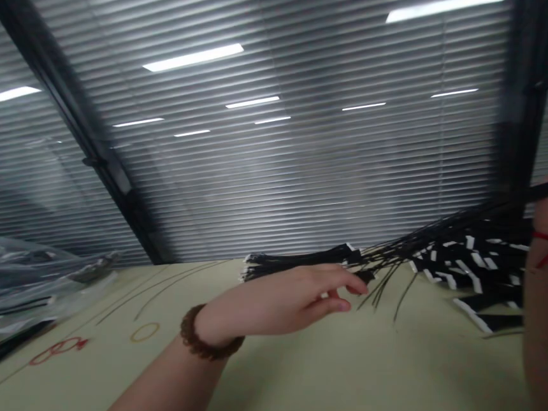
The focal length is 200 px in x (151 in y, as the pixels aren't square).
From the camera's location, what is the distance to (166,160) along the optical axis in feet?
2.05

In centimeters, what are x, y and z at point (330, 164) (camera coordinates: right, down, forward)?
(14.8, -14.3, 51.7)

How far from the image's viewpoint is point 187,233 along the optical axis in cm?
72.6

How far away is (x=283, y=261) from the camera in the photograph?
22.90 inches

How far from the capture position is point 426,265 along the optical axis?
389 millimetres

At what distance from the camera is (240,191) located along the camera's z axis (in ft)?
2.00

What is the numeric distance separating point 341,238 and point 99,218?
0.77m

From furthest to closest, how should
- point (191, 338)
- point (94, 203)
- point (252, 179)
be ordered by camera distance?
1. point (94, 203)
2. point (252, 179)
3. point (191, 338)

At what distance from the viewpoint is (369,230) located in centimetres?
55.0

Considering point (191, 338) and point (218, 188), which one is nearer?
point (191, 338)

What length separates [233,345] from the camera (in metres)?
0.18

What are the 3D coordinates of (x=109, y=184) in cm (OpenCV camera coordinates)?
(-45.3, -7.7, 64.9)

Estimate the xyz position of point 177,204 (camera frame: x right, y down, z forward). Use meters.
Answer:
(-0.295, -0.004, 0.684)

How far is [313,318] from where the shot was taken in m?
0.17

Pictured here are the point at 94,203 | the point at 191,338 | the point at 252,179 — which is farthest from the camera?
the point at 94,203

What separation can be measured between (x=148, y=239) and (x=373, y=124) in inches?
31.73

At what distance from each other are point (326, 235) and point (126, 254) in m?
0.67

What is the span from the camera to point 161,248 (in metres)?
0.75

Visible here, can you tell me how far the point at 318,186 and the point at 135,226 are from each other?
59.6 cm

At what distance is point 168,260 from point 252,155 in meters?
0.57

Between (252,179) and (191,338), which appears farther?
(252,179)

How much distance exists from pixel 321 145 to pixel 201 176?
358 mm

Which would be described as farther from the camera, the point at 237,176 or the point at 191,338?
the point at 237,176
